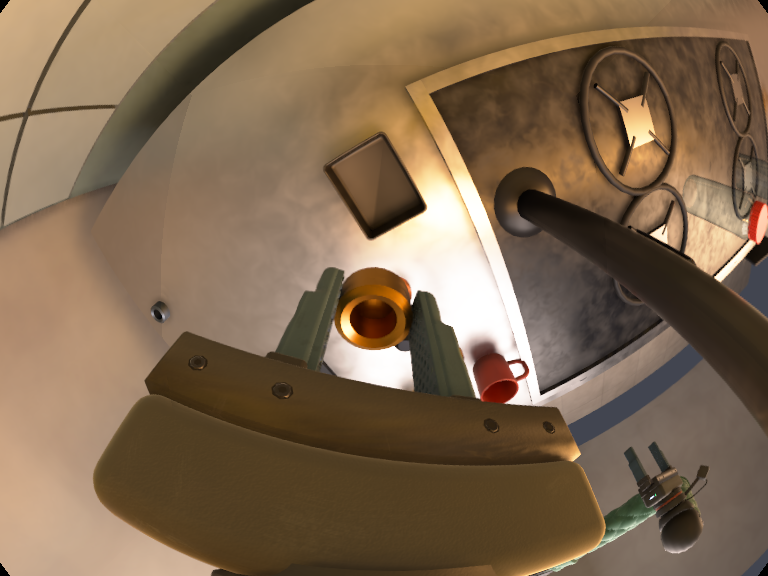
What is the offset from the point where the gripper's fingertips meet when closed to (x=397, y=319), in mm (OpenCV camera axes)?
(11, 12, -12)

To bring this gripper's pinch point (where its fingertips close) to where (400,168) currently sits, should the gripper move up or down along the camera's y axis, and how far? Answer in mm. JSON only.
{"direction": "up", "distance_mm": 186}

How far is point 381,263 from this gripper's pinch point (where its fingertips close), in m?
0.333

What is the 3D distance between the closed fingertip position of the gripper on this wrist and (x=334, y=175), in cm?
31.1

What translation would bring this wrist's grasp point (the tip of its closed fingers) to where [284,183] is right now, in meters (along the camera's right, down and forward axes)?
(-0.156, -0.172, 0.265)

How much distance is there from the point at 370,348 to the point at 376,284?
0.037 m

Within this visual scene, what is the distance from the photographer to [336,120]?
373 millimetres

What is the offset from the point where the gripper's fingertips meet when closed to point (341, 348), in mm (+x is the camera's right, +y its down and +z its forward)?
(-83, 120, 416)

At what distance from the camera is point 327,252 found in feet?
1.552

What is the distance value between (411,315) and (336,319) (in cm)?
3.7

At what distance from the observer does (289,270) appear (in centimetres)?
48.9

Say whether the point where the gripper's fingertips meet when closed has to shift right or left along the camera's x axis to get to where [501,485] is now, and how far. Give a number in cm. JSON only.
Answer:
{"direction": "right", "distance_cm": 2.8}

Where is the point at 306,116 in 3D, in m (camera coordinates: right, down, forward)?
(-0.118, -0.261, 0.368)

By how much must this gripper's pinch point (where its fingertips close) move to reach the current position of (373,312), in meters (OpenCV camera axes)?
(-0.002, 0.010, 0.008)

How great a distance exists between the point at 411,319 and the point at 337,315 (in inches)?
1.44

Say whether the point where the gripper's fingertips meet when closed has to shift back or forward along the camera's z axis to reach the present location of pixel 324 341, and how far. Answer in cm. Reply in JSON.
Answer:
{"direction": "back", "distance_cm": 5.9}

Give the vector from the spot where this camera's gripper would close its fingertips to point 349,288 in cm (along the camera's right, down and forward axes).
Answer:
(-1.3, -0.4, -1.7)

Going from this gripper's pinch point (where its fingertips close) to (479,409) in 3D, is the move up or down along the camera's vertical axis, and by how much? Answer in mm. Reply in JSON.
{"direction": "down", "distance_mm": 27}

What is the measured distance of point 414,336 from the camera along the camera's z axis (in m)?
0.132

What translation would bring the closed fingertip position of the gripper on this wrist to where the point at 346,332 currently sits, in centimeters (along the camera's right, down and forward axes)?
(-1.5, 1.8, -1.0)
